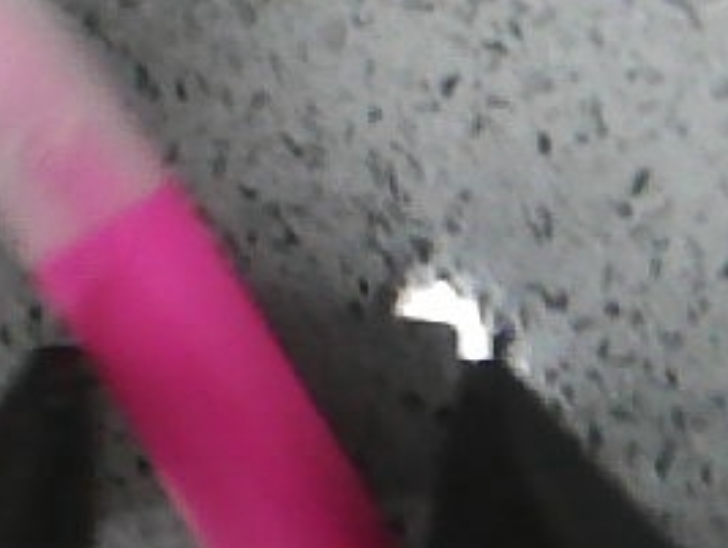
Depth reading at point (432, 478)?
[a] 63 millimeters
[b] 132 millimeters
b
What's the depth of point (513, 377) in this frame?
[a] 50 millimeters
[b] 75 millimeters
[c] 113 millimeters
c
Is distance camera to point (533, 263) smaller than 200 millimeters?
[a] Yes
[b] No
a
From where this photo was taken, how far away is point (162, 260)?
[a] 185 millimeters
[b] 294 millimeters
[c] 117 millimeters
c
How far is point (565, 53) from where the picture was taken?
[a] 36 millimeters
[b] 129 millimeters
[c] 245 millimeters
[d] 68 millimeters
b
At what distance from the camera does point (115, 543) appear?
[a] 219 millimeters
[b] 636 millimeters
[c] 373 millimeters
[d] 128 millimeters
d
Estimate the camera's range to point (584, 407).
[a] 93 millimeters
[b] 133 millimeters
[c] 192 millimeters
b
